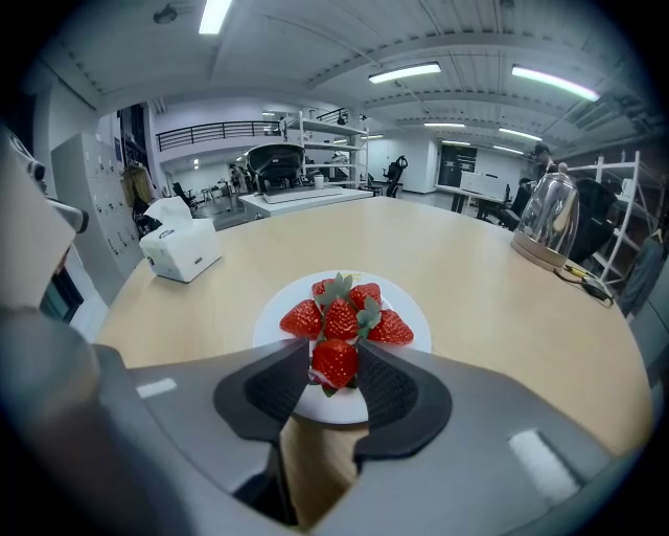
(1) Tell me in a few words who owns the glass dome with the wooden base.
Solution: Can't tell from the photo.
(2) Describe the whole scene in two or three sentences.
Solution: A gripper with black fingertips reaches over a light wooden table, where strawberries with green leaves sit on a white plate. A tissue box stands to the left and a glass dome on a wooden base to the right. Behind the table is a large indoor workspace with lockers, shelving, desks, office chairs and bright ceiling lights.
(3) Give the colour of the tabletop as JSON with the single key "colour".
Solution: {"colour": "light tan"}
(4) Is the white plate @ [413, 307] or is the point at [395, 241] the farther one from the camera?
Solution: The point at [395, 241].
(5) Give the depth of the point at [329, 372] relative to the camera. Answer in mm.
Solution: Roughly 90 millimeters.
